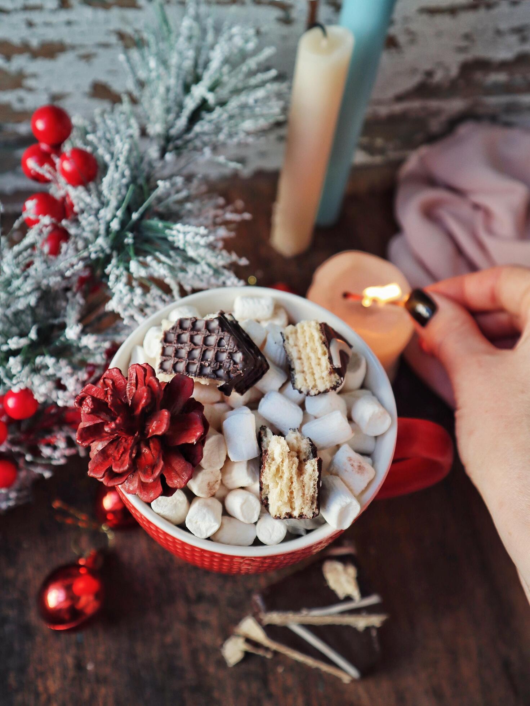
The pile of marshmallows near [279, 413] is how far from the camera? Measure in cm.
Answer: Depth: 30.3 cm.
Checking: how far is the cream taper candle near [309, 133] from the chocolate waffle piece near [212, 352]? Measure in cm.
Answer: roughly 15.5 cm
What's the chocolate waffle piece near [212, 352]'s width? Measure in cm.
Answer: About 2.6 cm across.
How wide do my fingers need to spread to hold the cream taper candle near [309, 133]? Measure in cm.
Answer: Somewhere near 2.2 cm.
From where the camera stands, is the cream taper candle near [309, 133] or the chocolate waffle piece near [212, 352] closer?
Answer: The chocolate waffle piece, by the look of it.
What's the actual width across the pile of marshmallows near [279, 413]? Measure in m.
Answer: About 0.098 m, judging by the image.
